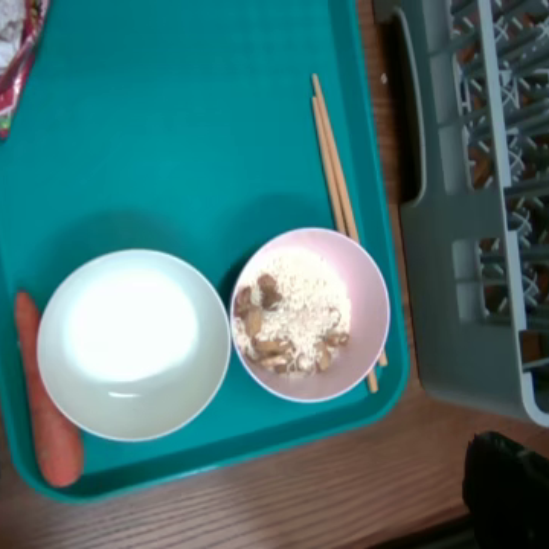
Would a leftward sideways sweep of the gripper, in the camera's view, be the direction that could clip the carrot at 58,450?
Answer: yes
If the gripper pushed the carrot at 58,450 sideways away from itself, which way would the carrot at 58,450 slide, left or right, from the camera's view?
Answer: left
